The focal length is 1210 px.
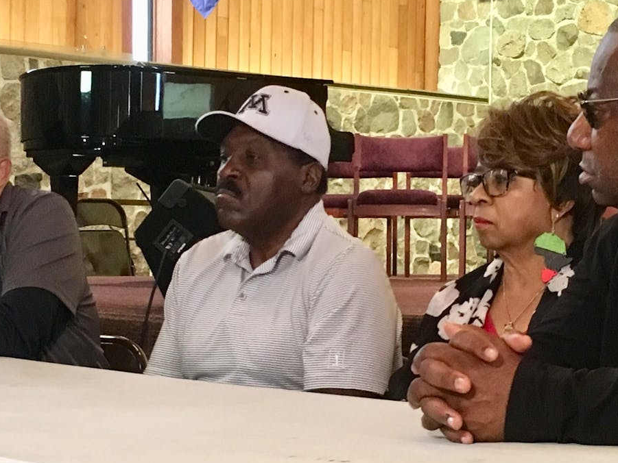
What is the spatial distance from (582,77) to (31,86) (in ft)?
18.0

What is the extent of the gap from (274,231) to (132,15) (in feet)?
18.5

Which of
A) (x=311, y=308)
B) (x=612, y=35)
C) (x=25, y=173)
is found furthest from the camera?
(x=25, y=173)

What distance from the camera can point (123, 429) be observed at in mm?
1385

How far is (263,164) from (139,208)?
5.19 meters

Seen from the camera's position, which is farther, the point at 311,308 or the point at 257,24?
the point at 257,24

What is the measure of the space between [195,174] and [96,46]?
122 inches

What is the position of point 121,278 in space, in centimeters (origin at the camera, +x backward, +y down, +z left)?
(-619, 24, 95)

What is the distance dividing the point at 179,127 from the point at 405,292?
1334 mm

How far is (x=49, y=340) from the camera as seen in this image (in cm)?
273

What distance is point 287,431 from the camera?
1367 mm

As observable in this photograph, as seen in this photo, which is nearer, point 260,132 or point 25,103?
point 260,132

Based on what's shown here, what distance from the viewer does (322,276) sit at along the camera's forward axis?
2.38 metres

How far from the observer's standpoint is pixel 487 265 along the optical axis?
106 inches

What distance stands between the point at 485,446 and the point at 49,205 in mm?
1763

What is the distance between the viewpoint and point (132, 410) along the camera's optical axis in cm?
156

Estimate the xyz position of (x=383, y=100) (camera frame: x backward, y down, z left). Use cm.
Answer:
(-920, -100, -56)

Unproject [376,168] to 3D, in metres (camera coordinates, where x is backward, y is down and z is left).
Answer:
(-7.04, -0.36, -0.39)

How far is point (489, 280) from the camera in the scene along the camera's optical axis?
2.61 m

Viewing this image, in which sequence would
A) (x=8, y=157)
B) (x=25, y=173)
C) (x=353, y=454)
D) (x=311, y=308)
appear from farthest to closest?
(x=25, y=173) → (x=8, y=157) → (x=311, y=308) → (x=353, y=454)

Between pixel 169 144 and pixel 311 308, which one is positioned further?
pixel 169 144

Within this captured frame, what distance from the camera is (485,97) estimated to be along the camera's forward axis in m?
9.76

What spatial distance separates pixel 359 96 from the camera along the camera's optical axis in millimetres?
9076
